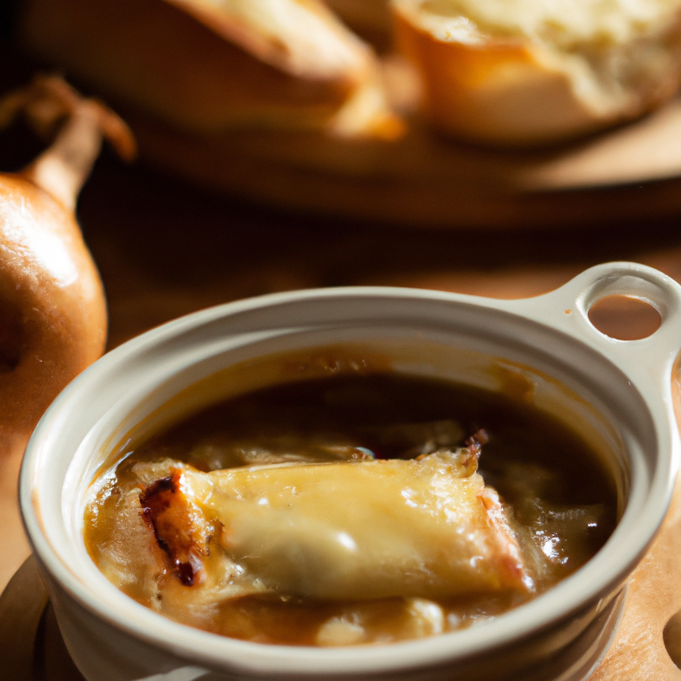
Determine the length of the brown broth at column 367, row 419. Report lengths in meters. Approximately 0.097m.
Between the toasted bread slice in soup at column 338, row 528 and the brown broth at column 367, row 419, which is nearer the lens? The toasted bread slice in soup.
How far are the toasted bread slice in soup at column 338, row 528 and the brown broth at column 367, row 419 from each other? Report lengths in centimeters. Approximately 4.2cm.
